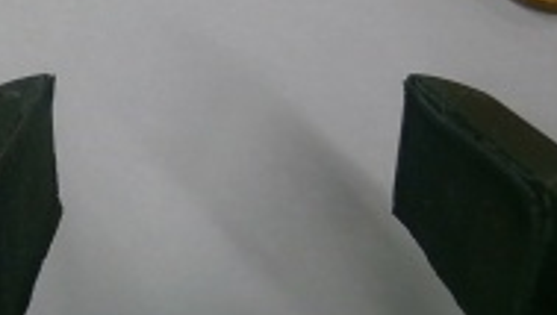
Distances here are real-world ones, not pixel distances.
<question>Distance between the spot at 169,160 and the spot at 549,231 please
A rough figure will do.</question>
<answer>86 millimetres.</answer>
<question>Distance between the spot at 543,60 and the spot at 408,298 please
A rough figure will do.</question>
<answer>57 millimetres.</answer>
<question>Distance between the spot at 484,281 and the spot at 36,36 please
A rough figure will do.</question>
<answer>119 millimetres.</answer>
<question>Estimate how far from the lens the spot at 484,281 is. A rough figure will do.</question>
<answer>85 millimetres.</answer>
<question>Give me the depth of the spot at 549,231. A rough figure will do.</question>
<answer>74 millimetres.</answer>
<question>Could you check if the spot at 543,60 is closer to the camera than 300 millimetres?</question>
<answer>Yes.</answer>
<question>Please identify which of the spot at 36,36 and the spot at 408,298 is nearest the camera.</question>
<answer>The spot at 408,298.</answer>
